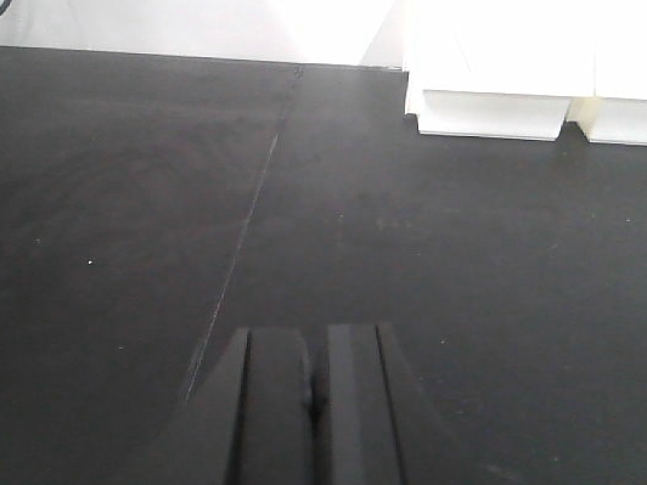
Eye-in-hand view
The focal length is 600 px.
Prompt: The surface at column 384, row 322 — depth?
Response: 35.6 centimetres

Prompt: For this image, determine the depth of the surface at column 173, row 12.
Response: 74.6 centimetres

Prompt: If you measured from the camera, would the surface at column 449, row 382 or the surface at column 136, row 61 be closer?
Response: the surface at column 449, row 382

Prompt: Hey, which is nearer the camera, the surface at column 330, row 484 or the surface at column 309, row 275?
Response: the surface at column 330, row 484

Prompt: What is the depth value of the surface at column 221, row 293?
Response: 37.0 centimetres

